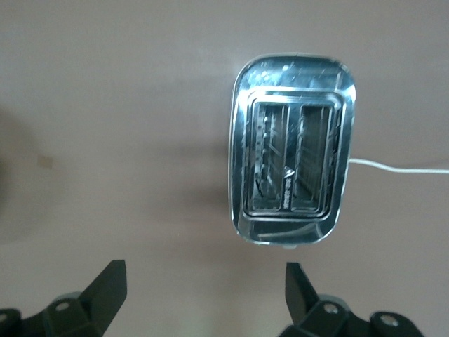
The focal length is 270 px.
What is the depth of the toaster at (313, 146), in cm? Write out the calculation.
Real span ≈ 20.7 cm
Opposite edges: (267, 56), (341, 198)
Span in the image = √((341 − 267)² + (198 − 56)²) = 160 px
Distance = focal length × real span ÷ span in the image = 270 × 20.7 ÷ 160 = 34.9 cm
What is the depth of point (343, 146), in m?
0.345
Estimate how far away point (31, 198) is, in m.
0.551
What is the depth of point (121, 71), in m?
0.496
